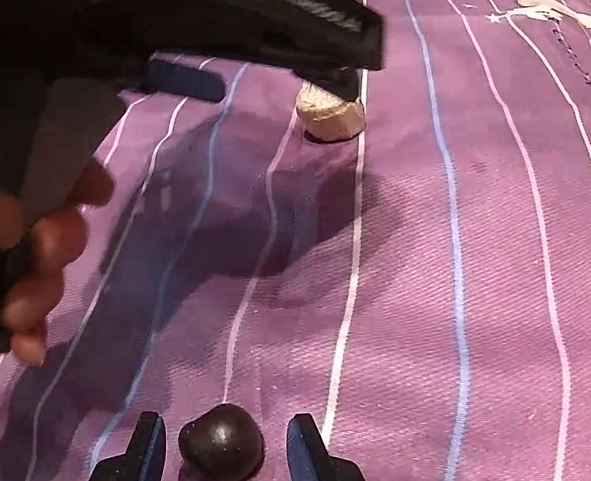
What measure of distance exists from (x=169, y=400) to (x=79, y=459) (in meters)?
0.047

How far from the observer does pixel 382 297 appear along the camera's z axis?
159 mm

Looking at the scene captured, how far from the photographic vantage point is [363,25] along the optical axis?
0.109m

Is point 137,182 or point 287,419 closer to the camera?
point 287,419

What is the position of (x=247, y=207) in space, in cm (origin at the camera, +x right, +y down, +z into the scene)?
(-2.4, -1.7, 20.5)

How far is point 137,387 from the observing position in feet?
0.499

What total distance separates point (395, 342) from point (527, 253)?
74 mm

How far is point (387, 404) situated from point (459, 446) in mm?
30

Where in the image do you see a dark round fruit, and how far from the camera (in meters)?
(221,452), 0.116 meters

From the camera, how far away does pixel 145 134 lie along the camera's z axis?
0.881ft

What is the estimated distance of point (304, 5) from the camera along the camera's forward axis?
95 millimetres

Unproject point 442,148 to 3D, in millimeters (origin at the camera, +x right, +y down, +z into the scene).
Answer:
(78, -50, 207)

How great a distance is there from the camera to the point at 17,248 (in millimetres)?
91

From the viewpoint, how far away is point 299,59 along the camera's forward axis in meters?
0.116

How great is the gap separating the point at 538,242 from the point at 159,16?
0.165 metres

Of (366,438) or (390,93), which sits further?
(390,93)

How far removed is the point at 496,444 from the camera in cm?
11.6

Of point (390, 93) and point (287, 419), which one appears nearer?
point (287, 419)
